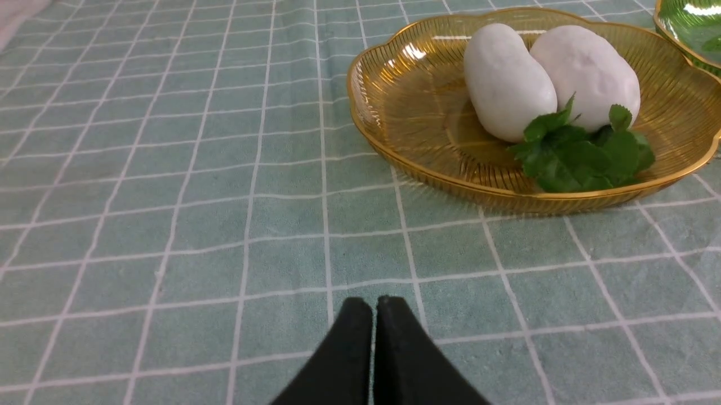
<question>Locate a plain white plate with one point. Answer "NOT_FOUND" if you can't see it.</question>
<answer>NOT_FOUND</answer>
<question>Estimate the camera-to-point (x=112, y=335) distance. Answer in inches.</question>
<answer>10.3 in</answer>
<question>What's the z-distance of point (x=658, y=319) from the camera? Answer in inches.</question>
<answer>9.9 in</answer>
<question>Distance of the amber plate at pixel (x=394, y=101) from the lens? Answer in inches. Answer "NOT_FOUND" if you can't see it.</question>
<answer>15.9 in</answer>
